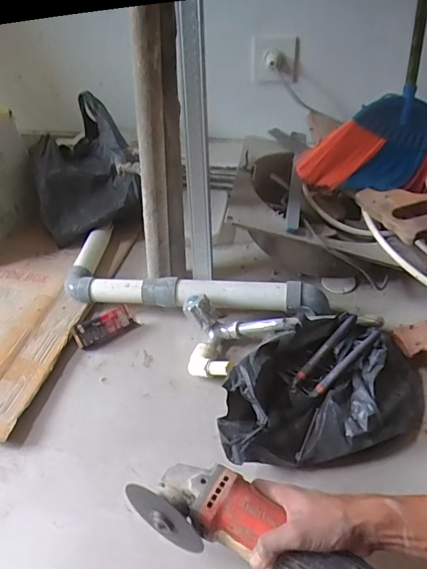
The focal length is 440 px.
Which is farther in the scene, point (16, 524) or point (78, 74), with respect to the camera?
point (78, 74)

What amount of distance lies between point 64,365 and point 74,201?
368 mm

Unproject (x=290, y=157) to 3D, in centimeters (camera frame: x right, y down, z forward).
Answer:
(15.3, -25.1, 86.9)

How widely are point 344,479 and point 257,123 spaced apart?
0.739 m

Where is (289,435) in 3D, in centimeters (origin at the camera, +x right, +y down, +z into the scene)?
(10.2, 20.1, 58.8)

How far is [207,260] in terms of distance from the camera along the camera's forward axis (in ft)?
2.548

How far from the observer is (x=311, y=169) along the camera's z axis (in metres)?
0.807

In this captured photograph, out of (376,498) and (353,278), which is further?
(353,278)

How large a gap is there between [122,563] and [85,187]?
71.9 centimetres

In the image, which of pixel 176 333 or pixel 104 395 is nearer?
pixel 104 395

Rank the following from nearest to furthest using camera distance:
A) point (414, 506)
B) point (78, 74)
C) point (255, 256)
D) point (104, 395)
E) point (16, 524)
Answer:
point (414, 506) < point (16, 524) < point (104, 395) < point (255, 256) < point (78, 74)

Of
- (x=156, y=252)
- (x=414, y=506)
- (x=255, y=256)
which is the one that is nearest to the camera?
(x=414, y=506)

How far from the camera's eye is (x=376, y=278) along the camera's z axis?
2.700ft

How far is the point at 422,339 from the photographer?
2.234 feet

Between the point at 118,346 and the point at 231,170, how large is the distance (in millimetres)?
470

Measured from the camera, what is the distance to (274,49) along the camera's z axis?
84.9 cm

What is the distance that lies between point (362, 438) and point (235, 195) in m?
0.424

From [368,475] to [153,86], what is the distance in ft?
2.050

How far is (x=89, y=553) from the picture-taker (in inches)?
21.71

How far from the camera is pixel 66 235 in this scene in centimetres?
92.8

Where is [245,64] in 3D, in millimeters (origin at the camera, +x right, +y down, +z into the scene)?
(65, -451, 902)

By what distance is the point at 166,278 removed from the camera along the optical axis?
78.8 cm

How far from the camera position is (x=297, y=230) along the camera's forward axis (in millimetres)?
708
